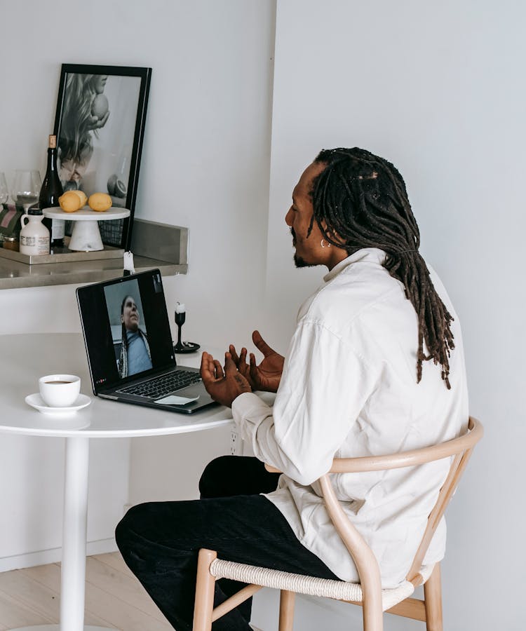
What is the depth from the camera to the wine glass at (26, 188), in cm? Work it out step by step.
Edge pixels: (32, 170), (25, 212)
True size across the view ≈ 15.3 cm
Size in pixels = √((32 − 25)² + (212 − 170)²) = 43 px
Focal length ≈ 860 px
Distance from the camera = focal length × true size / size in pixels = 860 × 15.3 / 43 = 306.0 cm
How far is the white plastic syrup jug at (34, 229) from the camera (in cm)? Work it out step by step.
Edge pixels: (34, 207), (34, 256)
True size across the view ≈ 15.8 cm
Size in pixels = 256 − 207 = 49 px
Distance from the camera = focal length × true size / size in pixels = 860 × 15.8 / 49 = 277.3 cm
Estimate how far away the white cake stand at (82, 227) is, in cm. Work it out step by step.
Edge pixels: (43, 215), (130, 215)
True size across the view ≈ 29.1 cm
Size in pixels = 130 − 43 = 87 px
Distance from the camera = focal length × true size / size in pixels = 860 × 29.1 / 87 = 287.7 cm
